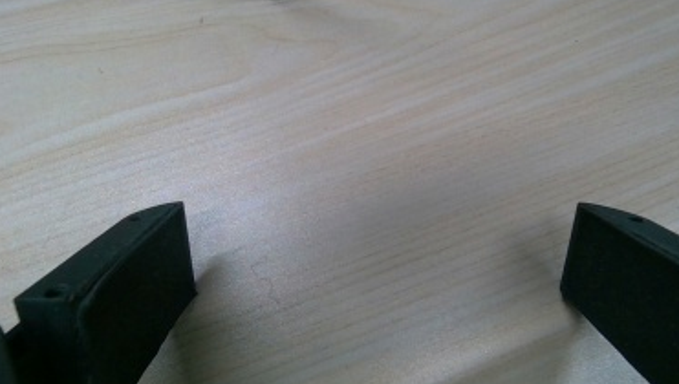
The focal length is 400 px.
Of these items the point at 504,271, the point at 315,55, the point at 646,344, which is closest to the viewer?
the point at 646,344

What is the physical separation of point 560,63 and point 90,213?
0.139 metres

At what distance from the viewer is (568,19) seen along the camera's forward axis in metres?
0.132

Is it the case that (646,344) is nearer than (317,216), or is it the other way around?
(646,344)

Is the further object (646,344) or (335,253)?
(335,253)

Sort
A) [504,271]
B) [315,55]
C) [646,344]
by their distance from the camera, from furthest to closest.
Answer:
[315,55] → [504,271] → [646,344]

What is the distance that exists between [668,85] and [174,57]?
15.0 centimetres

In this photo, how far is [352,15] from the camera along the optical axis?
13.2 cm

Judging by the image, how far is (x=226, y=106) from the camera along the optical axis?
4.47 inches

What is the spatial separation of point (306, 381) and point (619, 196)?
0.291 ft

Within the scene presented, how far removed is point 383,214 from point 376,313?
0.079ft

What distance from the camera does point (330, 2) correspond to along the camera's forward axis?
0.445 ft

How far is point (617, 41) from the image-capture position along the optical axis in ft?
0.417

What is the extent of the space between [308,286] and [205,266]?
0.079ft

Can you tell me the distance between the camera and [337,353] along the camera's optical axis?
8.2 centimetres

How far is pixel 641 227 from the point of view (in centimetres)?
6.9

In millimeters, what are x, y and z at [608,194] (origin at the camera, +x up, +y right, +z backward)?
(-1, 69, -100)

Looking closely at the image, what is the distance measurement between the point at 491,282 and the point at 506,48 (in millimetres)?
77

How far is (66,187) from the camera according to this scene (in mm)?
101

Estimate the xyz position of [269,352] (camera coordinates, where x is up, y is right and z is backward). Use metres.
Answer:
(-0.033, -0.014, -0.082)

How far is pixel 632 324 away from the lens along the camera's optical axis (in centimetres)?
6.8

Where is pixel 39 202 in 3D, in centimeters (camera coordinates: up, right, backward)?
(-0.3, -7.5, -9.9)
